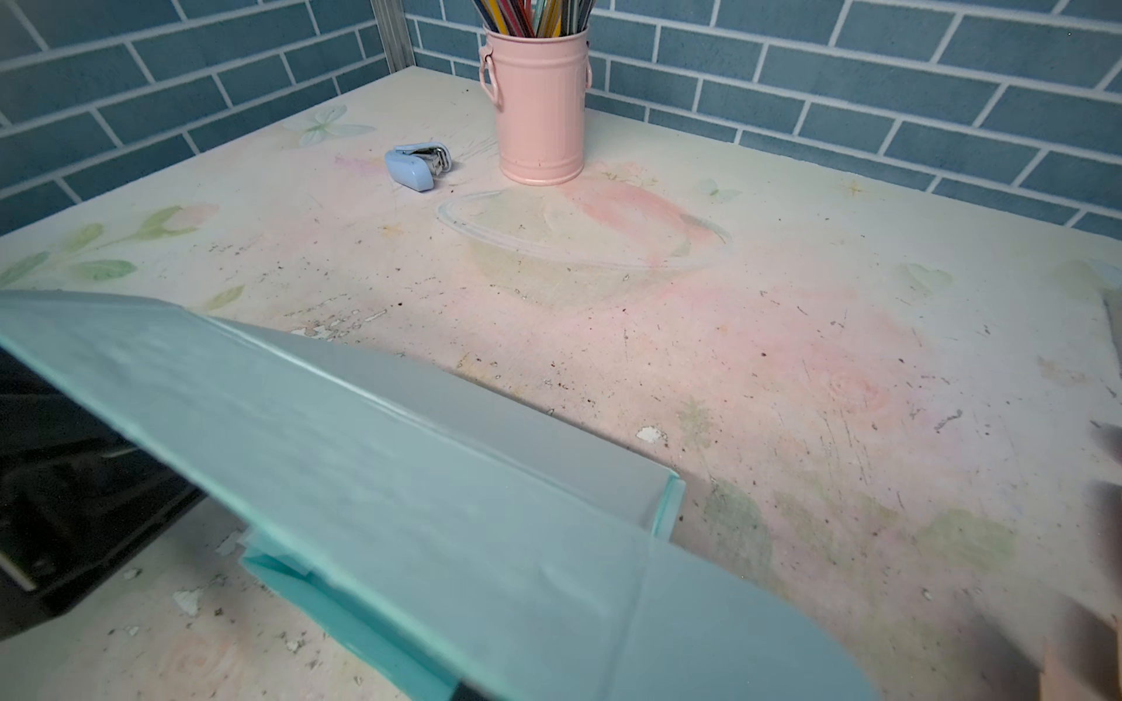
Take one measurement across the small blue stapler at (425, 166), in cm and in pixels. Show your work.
Real size ~ 6.3 cm
Edge pixels: (389, 171), (451, 163)
Size in the image = sqrt((451 - 389)**2 + (171 - 163)**2) = 63 px
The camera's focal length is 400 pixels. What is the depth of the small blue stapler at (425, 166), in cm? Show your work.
Distance from the camera = focal length * real size / size in the image = 400 * 6.3 / 63 = 40.0 cm
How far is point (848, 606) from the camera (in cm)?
18.5
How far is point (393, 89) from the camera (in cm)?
57.6
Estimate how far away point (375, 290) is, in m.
0.31
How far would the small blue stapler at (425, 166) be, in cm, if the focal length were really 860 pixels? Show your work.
Distance from the camera = focal length * real size / size in the image = 860 * 6.3 / 63 = 86.0 cm
